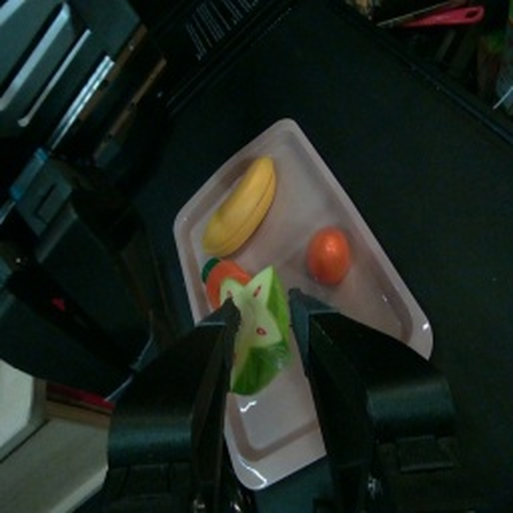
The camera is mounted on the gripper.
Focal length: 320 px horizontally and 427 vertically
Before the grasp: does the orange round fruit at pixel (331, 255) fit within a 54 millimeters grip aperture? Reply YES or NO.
YES
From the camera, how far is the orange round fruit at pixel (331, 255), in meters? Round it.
It's roughly 0.22 meters from the lens.
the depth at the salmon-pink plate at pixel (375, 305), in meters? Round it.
0.22 meters from the camera.
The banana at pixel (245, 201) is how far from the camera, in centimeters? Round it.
Estimated at 27 centimeters.
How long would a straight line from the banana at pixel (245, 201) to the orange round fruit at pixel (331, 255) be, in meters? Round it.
Approximately 0.09 meters.
